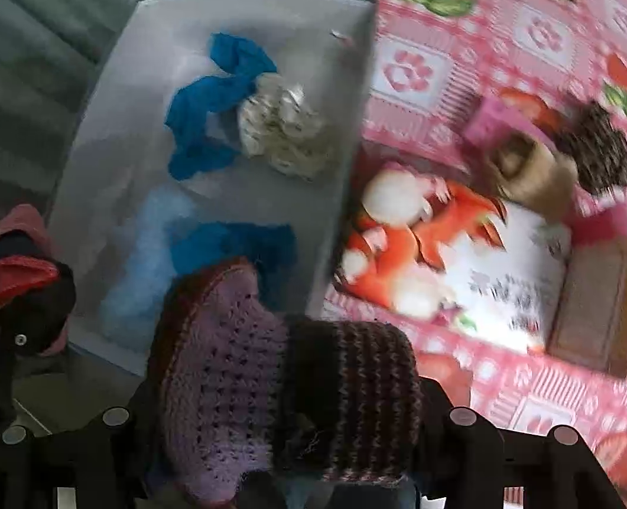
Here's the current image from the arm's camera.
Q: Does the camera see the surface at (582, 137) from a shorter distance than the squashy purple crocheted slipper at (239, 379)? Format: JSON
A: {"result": false}
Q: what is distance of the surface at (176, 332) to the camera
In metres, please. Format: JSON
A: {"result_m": 0.08}
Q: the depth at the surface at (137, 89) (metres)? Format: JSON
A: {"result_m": 0.28}
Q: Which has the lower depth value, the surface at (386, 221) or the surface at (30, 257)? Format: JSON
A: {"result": "surface at (30, 257)"}
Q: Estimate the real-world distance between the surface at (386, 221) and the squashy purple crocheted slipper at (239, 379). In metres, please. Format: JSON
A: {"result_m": 0.16}
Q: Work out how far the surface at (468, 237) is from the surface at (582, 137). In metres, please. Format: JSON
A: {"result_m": 0.16}
